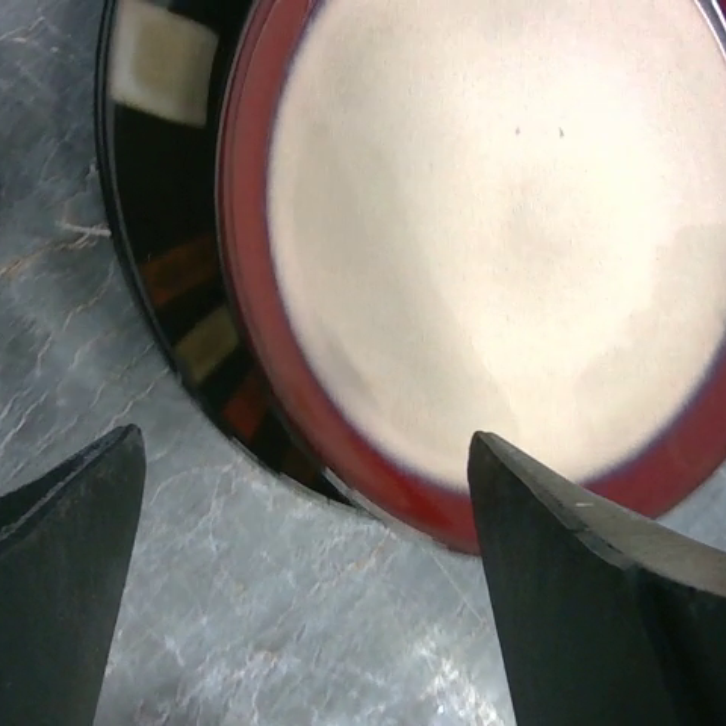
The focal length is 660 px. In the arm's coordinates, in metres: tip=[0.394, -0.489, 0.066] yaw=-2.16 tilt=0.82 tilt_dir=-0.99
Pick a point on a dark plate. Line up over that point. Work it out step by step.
Dark plate: pixel (170, 41)
Spot straight below the gripper: (288, 434)
Gap right in the picture ≈ -0.022 m
Gap up in the picture ≈ 0.095 m
Picture right, in the arm's axes = (cos(yaw), sin(yaw)) = (cos(-2.16), sin(-2.16)) = (-0.556, -0.831)
Picture up, in the arm's axes = (-sin(yaw), cos(yaw)) = (0.831, -0.556)
Move = gap right × picture right + gap up × picture up = -0.022 × (-0.556, -0.831) + 0.095 × (0.831, -0.556) = (0.091, -0.035) m
New position = tip + move = (0.394, -0.489) + (0.091, -0.035) = (0.485, -0.524) m
Distance to move = √(0.091² + (-0.035)²) = 0.097 m
Lined up before moving (within 0.02 m)? 0.097 ≥ 0.02, so no
